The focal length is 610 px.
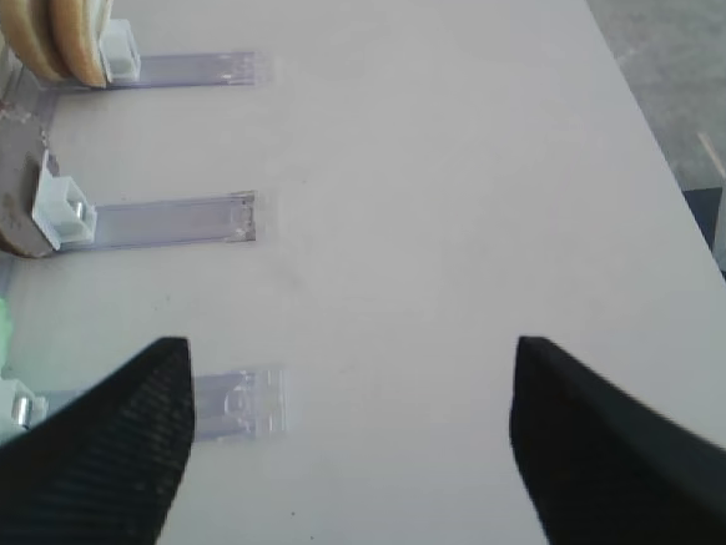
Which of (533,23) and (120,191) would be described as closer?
(120,191)

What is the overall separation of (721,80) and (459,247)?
1522 mm

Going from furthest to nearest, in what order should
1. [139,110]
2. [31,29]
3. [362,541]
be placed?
[139,110] > [31,29] > [362,541]

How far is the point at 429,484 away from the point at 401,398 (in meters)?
0.046

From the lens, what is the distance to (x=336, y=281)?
375 mm

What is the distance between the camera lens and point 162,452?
0.105 m

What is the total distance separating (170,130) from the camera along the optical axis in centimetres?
43.8

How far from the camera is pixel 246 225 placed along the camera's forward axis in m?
0.395

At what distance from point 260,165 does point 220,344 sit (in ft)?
0.453

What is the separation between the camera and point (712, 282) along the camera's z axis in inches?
15.15

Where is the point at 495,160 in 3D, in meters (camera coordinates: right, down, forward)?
(0.094, -0.080, 0.432)

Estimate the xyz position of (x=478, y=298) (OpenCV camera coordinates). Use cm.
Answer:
(7.0, 1.6, 37.2)

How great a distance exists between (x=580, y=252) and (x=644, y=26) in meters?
1.571

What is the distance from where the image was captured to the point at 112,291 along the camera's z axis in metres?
0.365

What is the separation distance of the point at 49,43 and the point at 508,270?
0.339 meters

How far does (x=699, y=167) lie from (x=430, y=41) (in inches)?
44.83

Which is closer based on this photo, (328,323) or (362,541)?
(362,541)

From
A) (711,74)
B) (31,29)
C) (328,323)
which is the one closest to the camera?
(328,323)

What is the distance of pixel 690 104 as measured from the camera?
1507 mm

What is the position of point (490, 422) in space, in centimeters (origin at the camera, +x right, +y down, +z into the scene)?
(6.9, 8.0, 33.3)

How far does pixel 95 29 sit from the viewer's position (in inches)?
16.33

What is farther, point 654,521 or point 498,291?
point 498,291

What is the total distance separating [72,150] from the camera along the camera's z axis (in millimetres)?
425
